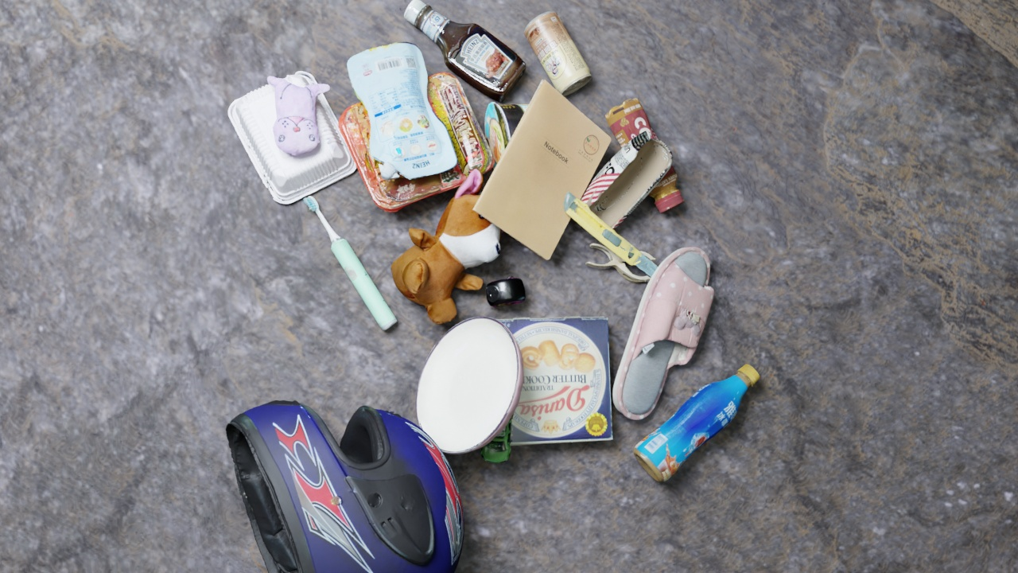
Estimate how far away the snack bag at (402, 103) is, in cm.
100.4
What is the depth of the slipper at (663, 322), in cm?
107.2
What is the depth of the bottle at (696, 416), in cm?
107.6
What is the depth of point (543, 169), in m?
1.025
